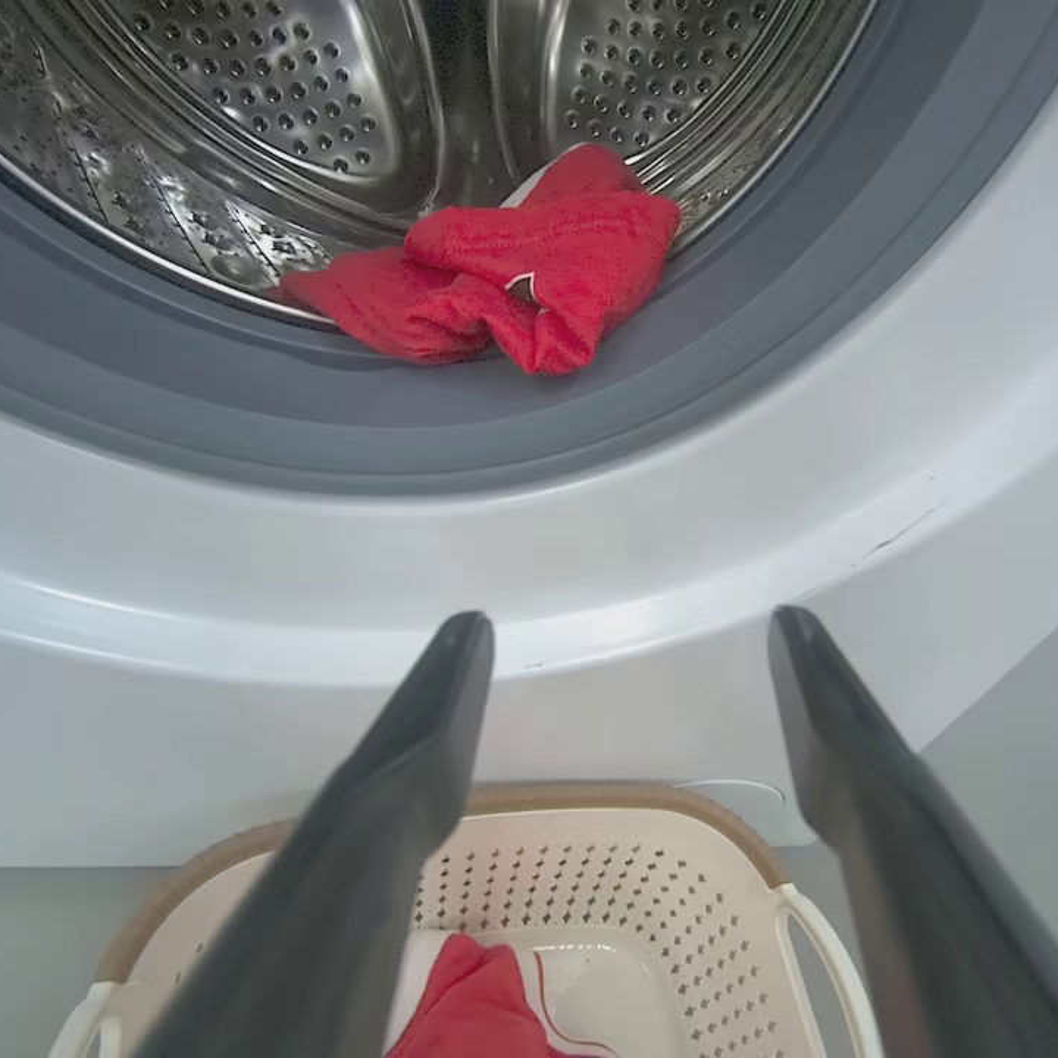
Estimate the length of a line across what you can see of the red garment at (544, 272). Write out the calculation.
Real span ≈ 10.3 cm
Endpoints: (374, 347), (679, 213)
Span in the image = √((679 - 374)² + (347 - 213)²) = 333 px
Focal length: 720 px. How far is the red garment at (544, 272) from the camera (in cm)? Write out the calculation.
Distance from the camera = focal length × real span / span in the image = 720 × 10.3 / 333 = 22.3 cm
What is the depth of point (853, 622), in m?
0.275
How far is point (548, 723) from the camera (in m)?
0.301
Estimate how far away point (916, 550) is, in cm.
24.5
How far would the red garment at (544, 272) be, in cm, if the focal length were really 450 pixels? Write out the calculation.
Distance from the camera = focal length × real span / span in the image = 450 × 10.3 / 333 = 13.9 cm
